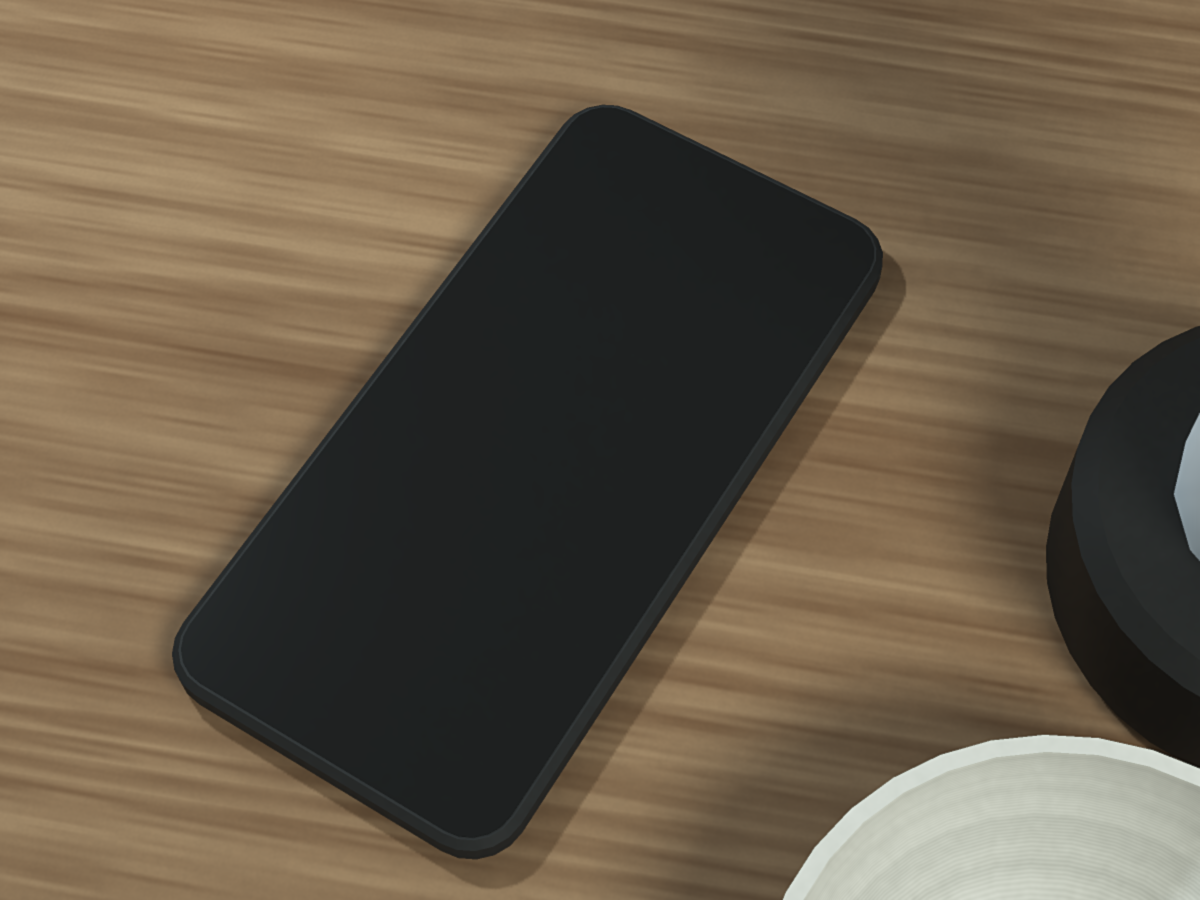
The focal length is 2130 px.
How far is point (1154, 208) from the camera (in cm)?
45.0
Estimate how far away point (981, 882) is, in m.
0.372
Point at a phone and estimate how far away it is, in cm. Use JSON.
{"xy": [529, 479], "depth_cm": 41.2}
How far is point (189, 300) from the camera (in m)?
0.442
